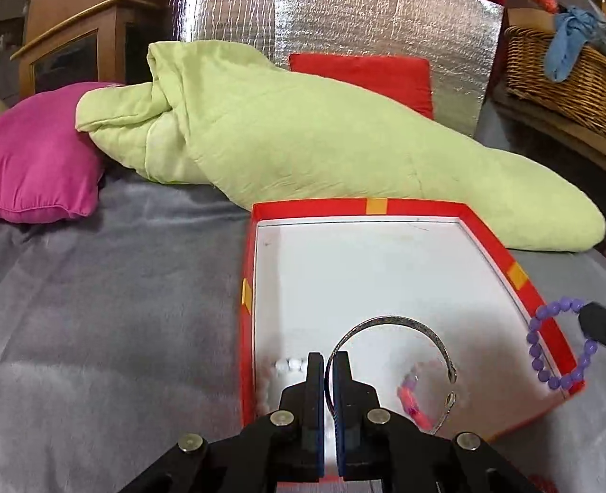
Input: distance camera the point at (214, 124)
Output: 280 millimetres
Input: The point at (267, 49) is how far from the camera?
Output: 717 millimetres
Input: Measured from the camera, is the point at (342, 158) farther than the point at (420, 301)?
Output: yes
